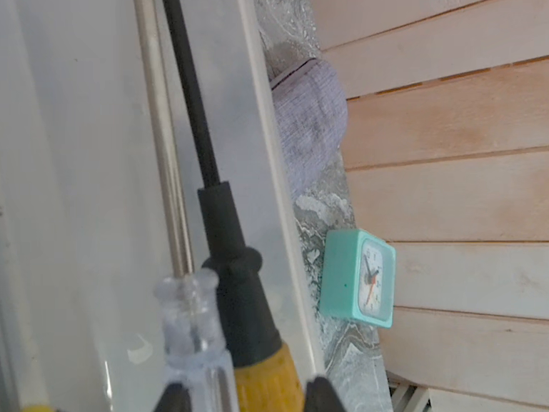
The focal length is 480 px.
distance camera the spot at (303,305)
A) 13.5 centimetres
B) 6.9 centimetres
A
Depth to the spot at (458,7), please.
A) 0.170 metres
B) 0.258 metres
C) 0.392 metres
C
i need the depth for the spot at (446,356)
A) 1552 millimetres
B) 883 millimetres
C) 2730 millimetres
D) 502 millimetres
D
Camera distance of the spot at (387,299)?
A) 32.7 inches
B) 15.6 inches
B
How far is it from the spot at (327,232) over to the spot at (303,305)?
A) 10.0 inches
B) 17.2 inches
A
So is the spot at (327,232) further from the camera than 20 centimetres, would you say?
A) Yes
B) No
A
